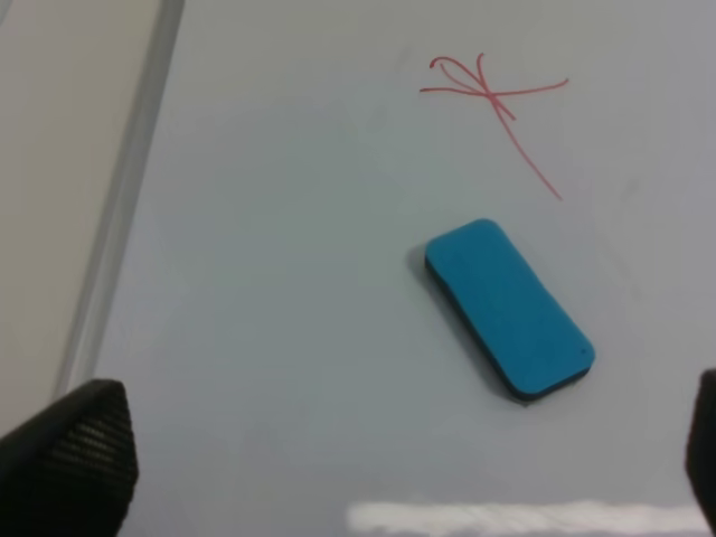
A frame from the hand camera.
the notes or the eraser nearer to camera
the eraser
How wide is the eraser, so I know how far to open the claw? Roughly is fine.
48 mm
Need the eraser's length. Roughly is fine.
104 mm
